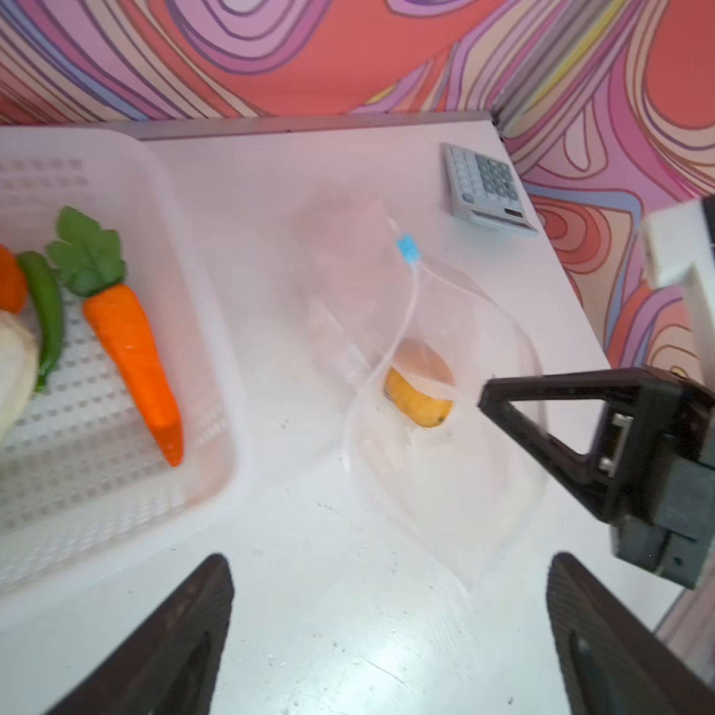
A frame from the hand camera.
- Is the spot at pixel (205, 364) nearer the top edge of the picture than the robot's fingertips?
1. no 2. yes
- 2.
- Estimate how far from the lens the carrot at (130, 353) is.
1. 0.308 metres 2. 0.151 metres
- 1.
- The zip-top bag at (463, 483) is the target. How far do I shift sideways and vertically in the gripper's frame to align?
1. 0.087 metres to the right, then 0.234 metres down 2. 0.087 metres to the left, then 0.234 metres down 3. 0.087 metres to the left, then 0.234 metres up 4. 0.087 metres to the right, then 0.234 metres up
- 1.
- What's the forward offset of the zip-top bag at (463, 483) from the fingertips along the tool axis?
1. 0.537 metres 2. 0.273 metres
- 2.
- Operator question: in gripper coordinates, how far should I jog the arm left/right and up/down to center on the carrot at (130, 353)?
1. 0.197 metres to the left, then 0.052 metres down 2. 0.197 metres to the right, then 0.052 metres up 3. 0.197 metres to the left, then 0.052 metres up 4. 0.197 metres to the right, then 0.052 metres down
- 1.
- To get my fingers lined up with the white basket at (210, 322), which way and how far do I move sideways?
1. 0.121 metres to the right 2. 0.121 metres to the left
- 2.
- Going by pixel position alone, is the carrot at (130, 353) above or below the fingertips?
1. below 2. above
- 2.
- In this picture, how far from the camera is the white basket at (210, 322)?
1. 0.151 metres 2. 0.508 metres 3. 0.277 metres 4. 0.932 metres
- 3.
